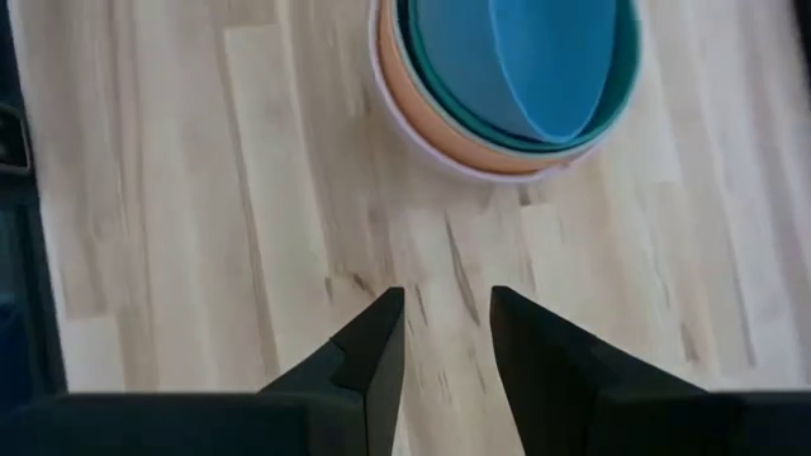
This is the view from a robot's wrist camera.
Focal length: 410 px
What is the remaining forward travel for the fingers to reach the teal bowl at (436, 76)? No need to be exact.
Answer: 15 cm
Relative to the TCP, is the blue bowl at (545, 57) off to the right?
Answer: yes
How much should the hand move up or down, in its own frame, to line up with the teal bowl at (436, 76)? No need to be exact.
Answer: up: 6 cm
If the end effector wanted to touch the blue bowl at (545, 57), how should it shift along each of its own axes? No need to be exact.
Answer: right: 8 cm, up: 7 cm, forward: 18 cm
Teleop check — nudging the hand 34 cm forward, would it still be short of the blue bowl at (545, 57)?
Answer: no
